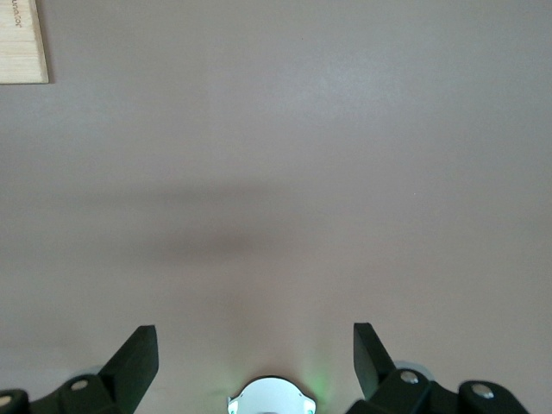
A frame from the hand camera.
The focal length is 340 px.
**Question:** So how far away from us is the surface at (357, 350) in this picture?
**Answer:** 5.5 inches.

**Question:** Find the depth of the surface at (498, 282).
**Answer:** 25.3 inches.

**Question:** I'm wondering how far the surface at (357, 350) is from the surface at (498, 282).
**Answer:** 25.5 inches.

